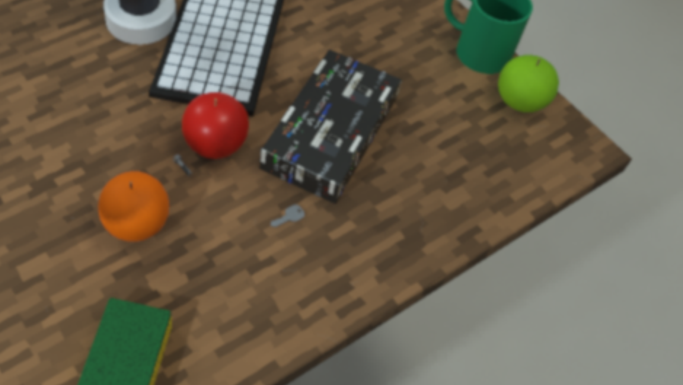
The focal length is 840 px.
What's the range from the camera to the sponge located at (x=125, y=356) (cm)? Number only.
78.4
Guess how far the box located at (x=329, y=126) is from the lens. [cm] Number only.
96.0
Please tell me the depth of point (x=128, y=311) as seen from the camera. [cm] Number only.
81.0
Range to the keyboard located at (x=224, y=24) (cm)? Number only.
106.5
Checking: how far is point (x=200, y=44) from my camera right now (cm)? Number only.
103.6
Find which of point (x=220, y=61) and point (x=613, y=216) lies farther from the camera.
point (x=613, y=216)
What depth would a depth sensor at the camera report for point (x=176, y=99) (cm)? Number only.
99.4
Please tell me the depth of point (x=520, y=25) as seen from the camera. [cm] Number only.
102.7
